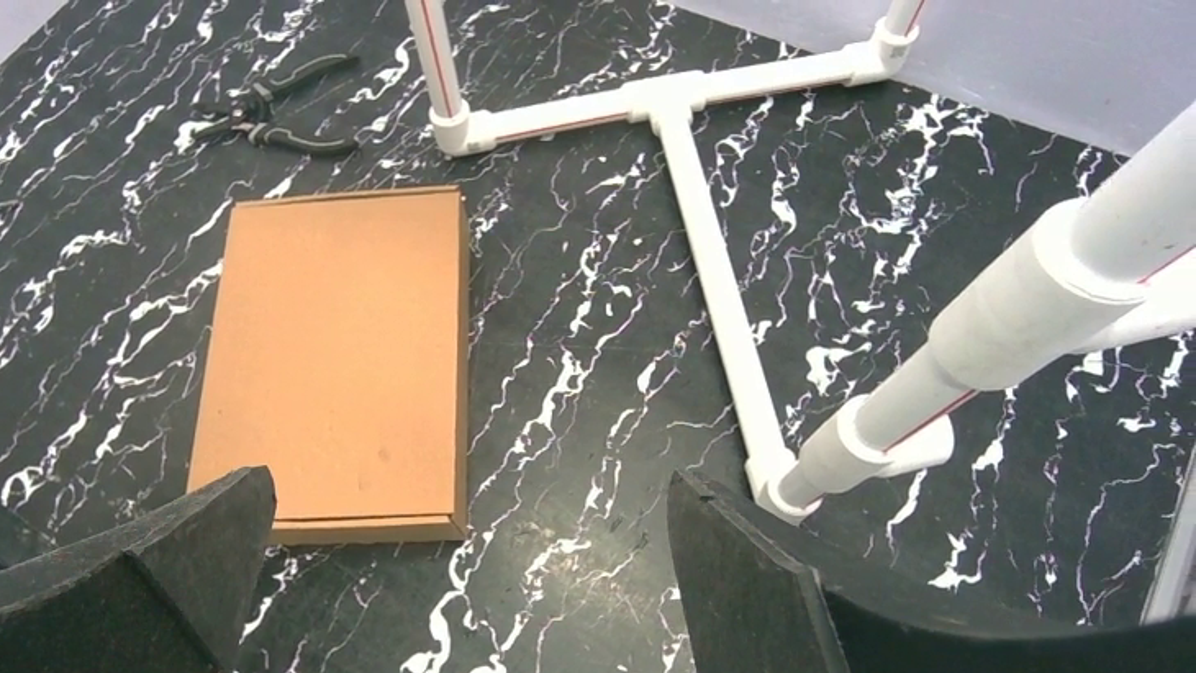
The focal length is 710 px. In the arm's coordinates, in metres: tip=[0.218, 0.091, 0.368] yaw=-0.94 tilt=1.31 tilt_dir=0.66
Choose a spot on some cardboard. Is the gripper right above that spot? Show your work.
Cardboard: at (335, 383)
Where the gripper would land: (545, 654)
Gap right in the picture ≈ -0.136 m
Gap up in the picture ≈ 0.173 m
Picture right, in the arm's axes = (cos(yaw), sin(yaw)) = (cos(-0.94), sin(-0.94)) = (0.590, -0.808)
Picture up, in the arm's axes = (-sin(yaw), cos(yaw)) = (0.808, 0.590)
Move = gap right × picture right + gap up × picture up = -0.136 × (0.590, -0.808) + 0.173 × (0.808, 0.590) = (0.060, 0.212) m
New position = tip + move = (0.218, 0.091) + (0.060, 0.212) = (0.278, 0.303) m
Length of the move = √(0.060² + 0.212²) = 0.220 m
Lined up (within 0.02 m)? 0.220 ≥ 0.02, so no
